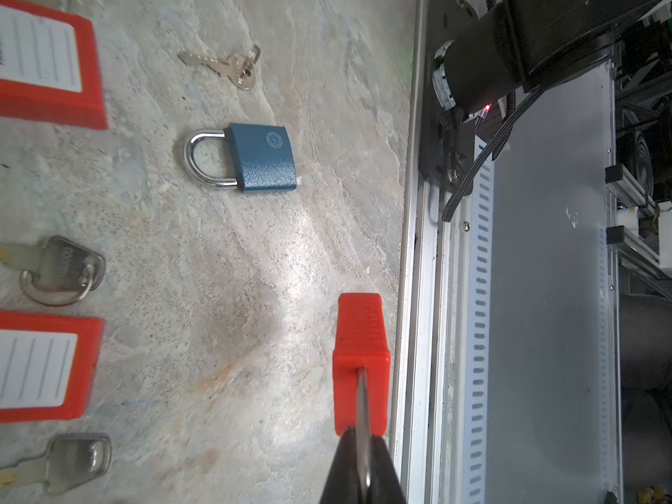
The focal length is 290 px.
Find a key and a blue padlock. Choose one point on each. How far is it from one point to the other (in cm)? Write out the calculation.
Key: pixel (75, 459), depth ≈ 13.3 cm
Blue padlock: pixel (261, 148), depth ≈ 17.7 cm
Difference across the image ≈ 16.6 cm
Depth difference = 17.7 - 13.3 = 4.4 cm
Distance = √(difference across the image² + depth difference²) = √(16.6² + 4.4²) = 17.2 cm
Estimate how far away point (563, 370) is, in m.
0.420
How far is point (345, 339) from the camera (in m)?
0.108
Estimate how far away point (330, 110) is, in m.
0.224
